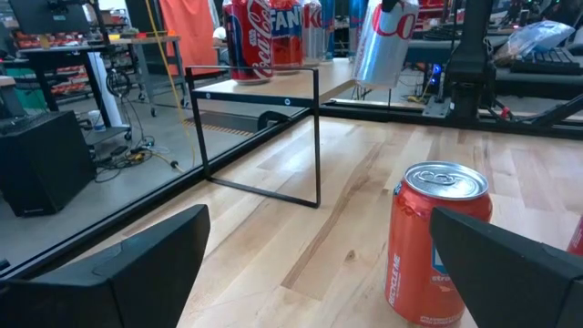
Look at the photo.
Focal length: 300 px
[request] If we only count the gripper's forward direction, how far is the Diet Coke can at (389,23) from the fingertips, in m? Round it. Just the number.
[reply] 0.31
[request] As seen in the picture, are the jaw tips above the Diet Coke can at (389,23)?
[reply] no
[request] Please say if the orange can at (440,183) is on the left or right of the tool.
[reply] right
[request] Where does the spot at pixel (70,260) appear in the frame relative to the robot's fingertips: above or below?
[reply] below
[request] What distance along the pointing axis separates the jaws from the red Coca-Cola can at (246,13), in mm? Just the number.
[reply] 339
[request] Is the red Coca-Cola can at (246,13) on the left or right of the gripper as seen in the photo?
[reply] left
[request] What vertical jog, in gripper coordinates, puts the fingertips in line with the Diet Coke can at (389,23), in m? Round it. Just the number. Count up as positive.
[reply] +0.10
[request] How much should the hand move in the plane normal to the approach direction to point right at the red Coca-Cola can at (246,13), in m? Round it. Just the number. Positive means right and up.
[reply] -0.07, +0.11
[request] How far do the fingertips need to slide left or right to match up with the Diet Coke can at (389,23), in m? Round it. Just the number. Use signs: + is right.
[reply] +0.11
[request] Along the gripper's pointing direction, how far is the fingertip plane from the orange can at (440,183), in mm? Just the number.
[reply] 88
